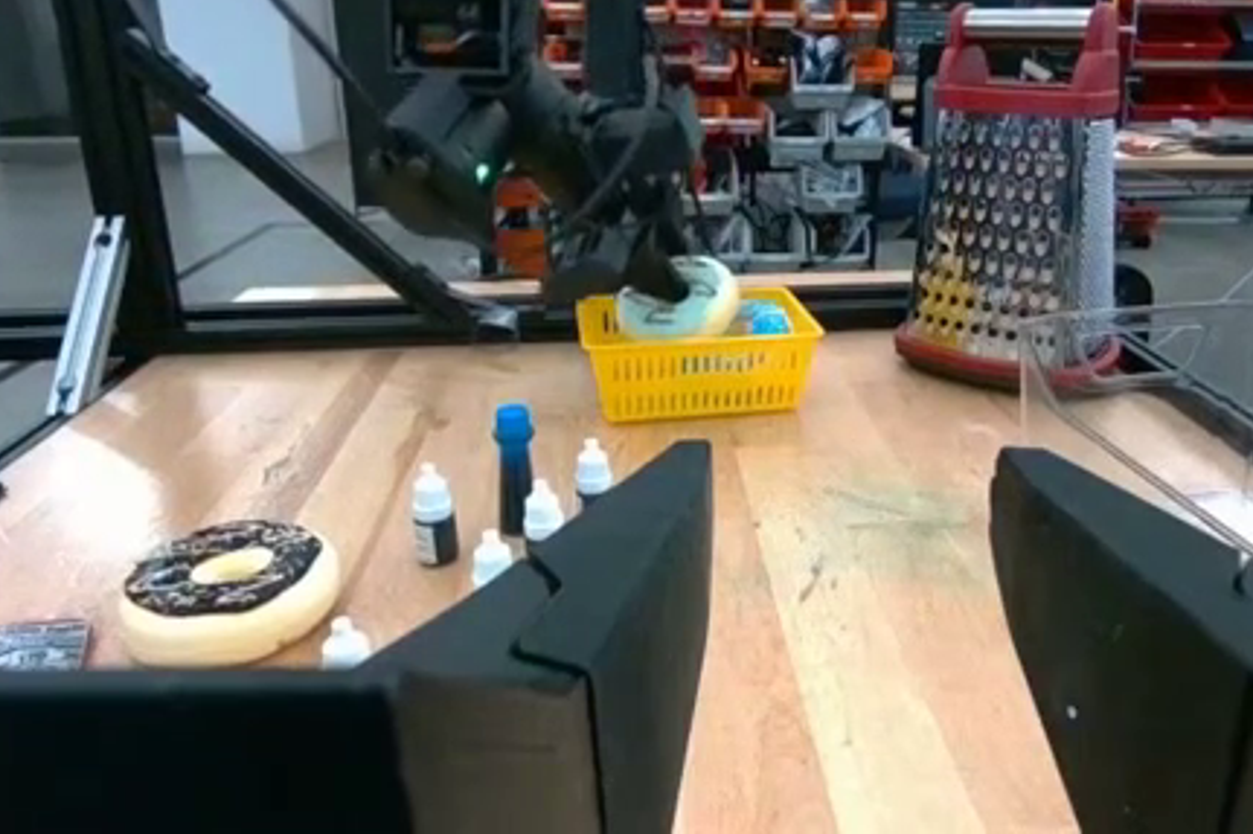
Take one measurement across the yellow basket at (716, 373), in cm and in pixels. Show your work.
True size ≈ 14.2 cm
Opposite edges: (591, 360), (814, 348)
Apparent size = √((814 - 591)² + (360 - 348)²) = 223 px
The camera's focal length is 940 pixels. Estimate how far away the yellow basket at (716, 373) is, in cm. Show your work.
Distance = focal length × true size / apparent size = 940 × 14.2 / 223 = 59.9 cm
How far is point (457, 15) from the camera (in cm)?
48.8
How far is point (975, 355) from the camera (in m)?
0.65
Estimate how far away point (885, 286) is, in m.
0.85
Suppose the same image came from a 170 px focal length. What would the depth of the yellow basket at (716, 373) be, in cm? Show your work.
Distance = focal length × true size / apparent size = 170 × 14.2 / 223 = 10.8 cm
